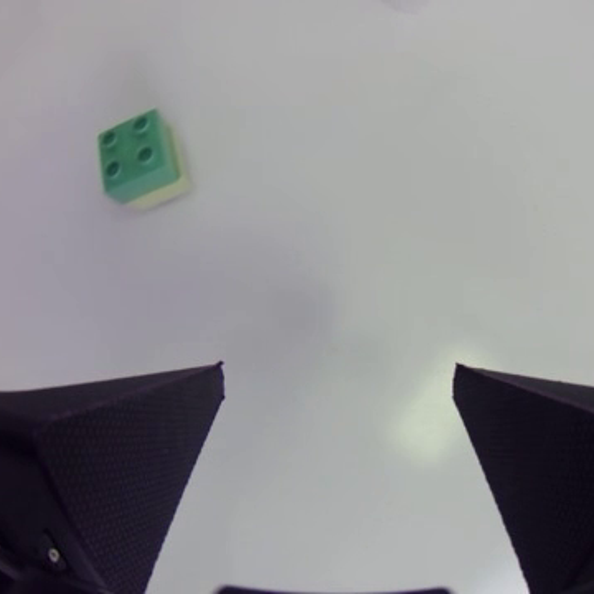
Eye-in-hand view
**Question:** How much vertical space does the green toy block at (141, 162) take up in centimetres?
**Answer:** 4.7 centimetres

